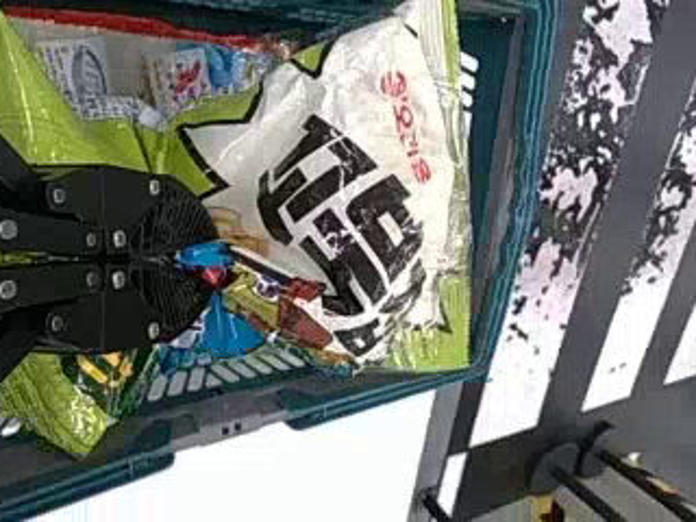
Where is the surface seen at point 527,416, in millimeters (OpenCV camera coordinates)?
(781, 678, 2029)

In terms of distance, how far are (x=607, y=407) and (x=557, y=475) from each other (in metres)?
0.458

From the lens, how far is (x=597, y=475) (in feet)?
8.214

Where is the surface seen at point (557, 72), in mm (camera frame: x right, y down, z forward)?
(647, -581, 1428)

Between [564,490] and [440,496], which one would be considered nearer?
[440,496]

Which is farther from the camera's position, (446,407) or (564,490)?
(564,490)

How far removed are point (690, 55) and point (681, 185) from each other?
1.795 ft

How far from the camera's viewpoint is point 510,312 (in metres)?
1.723

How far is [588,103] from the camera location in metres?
1.539

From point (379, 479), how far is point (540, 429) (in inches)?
74.33

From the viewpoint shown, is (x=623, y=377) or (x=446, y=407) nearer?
(x=446, y=407)

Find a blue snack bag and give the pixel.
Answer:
[235,333]

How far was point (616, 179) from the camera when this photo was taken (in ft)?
5.740

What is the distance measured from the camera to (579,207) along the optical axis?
1702mm

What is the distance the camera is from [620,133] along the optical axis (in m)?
1.670

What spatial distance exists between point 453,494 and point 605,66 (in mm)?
1741

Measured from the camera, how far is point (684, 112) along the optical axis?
180.2cm

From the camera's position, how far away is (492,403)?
187.2cm
